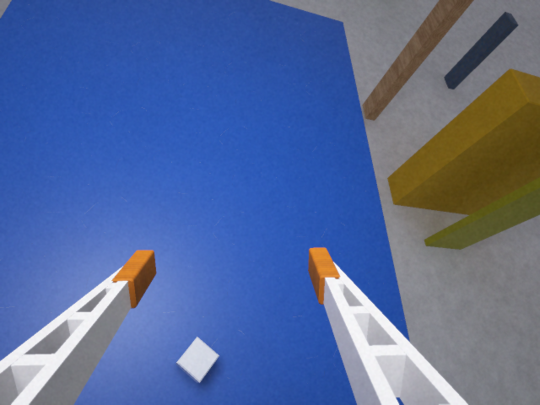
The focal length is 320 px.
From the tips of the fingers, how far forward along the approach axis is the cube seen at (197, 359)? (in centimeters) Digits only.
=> 14.8
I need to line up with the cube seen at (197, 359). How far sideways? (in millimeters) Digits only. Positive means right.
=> -51
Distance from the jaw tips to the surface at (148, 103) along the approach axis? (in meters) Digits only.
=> 0.401
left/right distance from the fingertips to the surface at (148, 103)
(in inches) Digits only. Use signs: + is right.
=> -6.0
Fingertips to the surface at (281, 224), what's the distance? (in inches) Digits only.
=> 12.9
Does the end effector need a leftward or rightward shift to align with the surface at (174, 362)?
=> left
